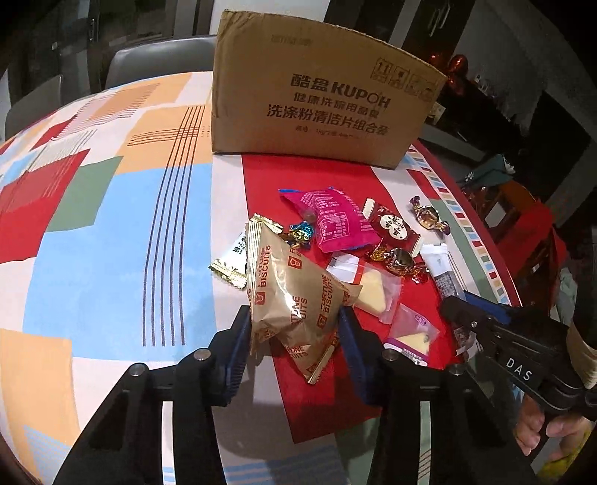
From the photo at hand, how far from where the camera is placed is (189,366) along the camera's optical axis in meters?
0.069

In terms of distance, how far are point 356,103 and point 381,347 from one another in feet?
0.689

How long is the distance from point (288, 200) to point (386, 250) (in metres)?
0.093

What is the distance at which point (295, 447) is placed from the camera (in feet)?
0.316

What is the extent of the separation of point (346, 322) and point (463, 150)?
3.303 meters

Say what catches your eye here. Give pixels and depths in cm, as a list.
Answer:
- pink packet (331,220): 16.0 cm
- brown cardboard box (320,96): 17.4 cm
- red packet (392,227): 18.4 cm

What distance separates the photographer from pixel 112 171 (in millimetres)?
175

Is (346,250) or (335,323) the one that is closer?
(335,323)

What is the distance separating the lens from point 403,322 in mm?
148

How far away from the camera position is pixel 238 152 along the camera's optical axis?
217 mm

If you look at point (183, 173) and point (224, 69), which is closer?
point (224, 69)

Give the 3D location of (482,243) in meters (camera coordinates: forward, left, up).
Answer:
(0.245, -0.264, 0.015)

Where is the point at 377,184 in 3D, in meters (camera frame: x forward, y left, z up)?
(0.244, -0.094, 0.079)

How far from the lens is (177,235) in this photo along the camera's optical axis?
0.154m

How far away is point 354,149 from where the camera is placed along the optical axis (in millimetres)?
237

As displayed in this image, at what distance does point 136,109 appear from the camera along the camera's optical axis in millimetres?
258

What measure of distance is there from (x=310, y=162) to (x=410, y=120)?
127mm

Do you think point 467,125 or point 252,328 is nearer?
point 252,328
